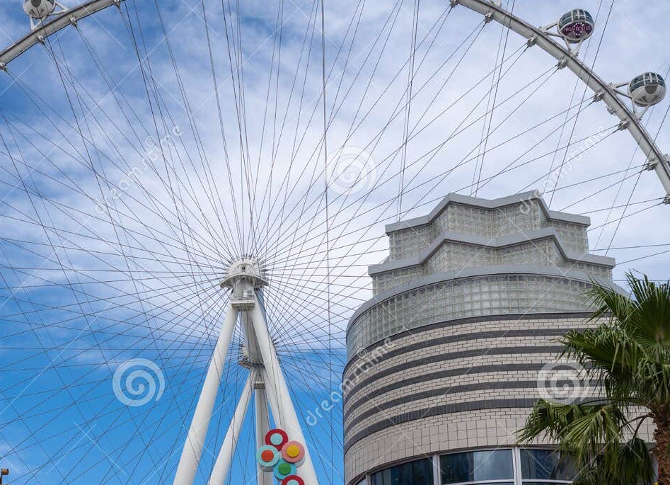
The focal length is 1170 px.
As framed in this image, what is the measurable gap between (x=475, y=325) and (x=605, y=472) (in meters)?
9.47

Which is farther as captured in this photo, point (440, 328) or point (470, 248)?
point (470, 248)

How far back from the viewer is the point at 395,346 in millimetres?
32537

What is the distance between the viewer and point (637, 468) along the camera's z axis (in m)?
22.5

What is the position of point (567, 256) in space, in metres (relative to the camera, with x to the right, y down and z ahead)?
(10.00, 0.63, 51.66)

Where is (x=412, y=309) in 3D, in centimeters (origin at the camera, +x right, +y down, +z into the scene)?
(238, 209, 3664)

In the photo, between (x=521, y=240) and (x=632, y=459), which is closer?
(x=632, y=459)

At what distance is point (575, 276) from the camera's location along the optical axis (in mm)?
38571

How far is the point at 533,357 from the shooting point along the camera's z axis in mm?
30932

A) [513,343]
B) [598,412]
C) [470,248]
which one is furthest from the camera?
[470,248]

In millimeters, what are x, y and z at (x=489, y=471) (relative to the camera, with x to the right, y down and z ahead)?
(3882, 5740, 29602)

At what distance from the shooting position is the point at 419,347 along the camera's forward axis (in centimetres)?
3193

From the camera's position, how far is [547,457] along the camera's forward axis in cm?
2967

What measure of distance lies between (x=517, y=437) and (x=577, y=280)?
1085 cm

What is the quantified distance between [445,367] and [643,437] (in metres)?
5.23

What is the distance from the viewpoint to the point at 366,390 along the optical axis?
33.3 metres

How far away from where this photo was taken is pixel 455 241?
4655cm

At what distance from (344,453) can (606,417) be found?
14.0 m

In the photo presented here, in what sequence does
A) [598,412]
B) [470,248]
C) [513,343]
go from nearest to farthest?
[598,412] → [513,343] → [470,248]

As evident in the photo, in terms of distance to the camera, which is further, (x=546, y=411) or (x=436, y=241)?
(x=436, y=241)

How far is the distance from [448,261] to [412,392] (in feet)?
50.5

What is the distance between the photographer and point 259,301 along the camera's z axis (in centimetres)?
3781

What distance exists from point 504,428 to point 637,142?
12.0 m
